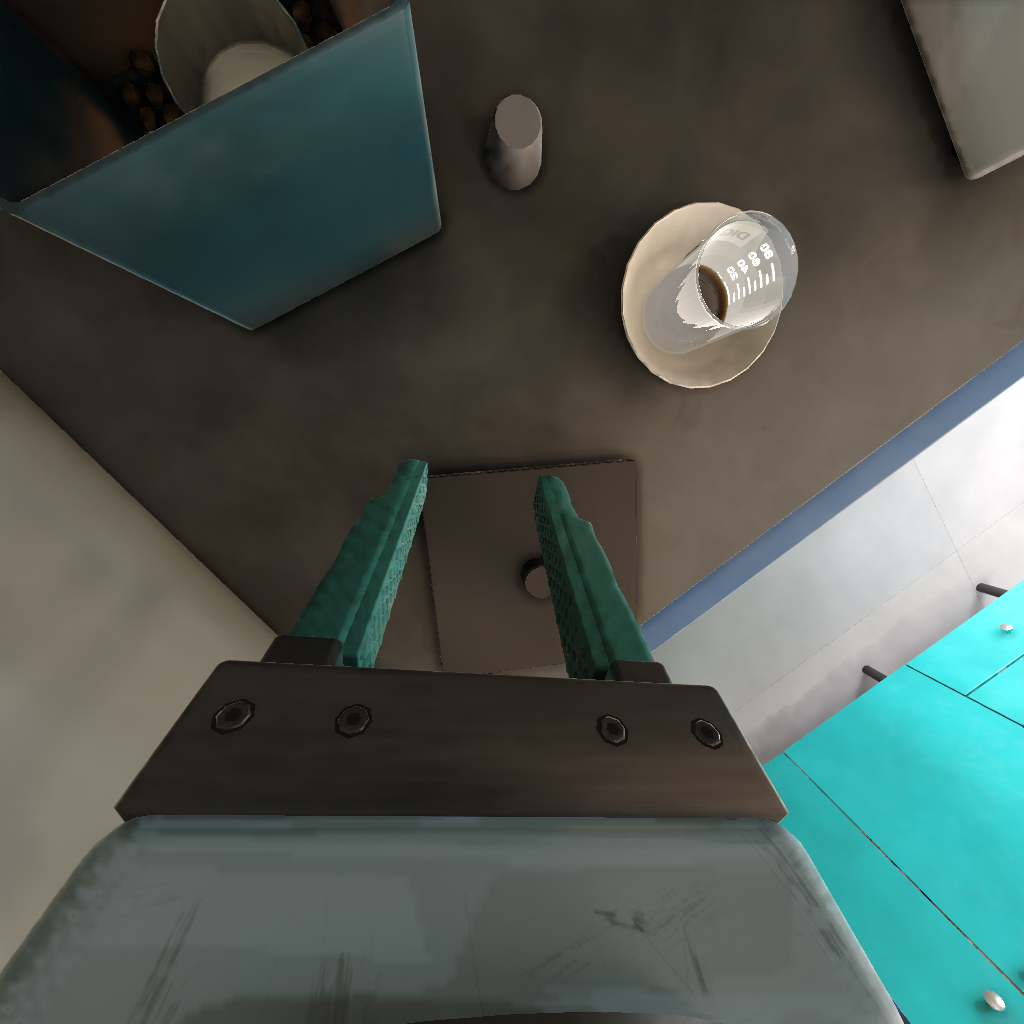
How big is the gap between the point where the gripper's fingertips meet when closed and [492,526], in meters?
0.099

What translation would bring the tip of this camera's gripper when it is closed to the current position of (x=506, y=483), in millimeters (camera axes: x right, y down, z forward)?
(9, -8, 92)

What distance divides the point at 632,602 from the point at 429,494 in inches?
6.65

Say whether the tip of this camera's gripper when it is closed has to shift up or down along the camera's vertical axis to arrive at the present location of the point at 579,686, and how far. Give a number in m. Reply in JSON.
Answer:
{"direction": "down", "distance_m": 0.040}

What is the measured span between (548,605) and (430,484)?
0.122m

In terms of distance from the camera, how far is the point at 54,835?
0.441 feet

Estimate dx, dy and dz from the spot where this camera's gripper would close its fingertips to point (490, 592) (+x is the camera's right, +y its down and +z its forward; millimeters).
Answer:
(-2, 69, 106)

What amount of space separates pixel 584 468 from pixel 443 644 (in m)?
0.162

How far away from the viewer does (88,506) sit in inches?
8.77

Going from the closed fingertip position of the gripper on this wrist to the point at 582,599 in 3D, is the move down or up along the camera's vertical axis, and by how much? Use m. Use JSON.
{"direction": "down", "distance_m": 0.034}

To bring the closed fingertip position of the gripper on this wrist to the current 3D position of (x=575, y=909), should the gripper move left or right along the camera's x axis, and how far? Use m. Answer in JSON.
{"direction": "right", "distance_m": 0.020}

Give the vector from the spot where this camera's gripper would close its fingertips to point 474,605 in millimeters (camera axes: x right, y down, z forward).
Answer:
(-14, 79, 107)

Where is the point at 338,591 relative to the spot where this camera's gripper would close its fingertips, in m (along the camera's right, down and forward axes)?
(-0.026, 0.030, -0.081)

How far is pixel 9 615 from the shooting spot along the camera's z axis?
0.162 meters

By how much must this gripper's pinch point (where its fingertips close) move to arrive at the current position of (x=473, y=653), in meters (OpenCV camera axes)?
(-0.015, 0.116, 0.114)

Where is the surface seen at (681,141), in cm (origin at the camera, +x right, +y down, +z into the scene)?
(10.9, -23.9, 24.6)

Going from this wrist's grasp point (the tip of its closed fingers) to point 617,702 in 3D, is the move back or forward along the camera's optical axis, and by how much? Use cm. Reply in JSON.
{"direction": "back", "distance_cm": 10.7}

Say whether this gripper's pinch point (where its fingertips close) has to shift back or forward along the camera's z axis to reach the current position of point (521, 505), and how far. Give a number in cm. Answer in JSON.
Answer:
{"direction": "forward", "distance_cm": 9.6}

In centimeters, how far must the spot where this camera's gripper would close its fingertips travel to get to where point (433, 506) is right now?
9.9

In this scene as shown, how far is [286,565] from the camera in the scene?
0.272 metres
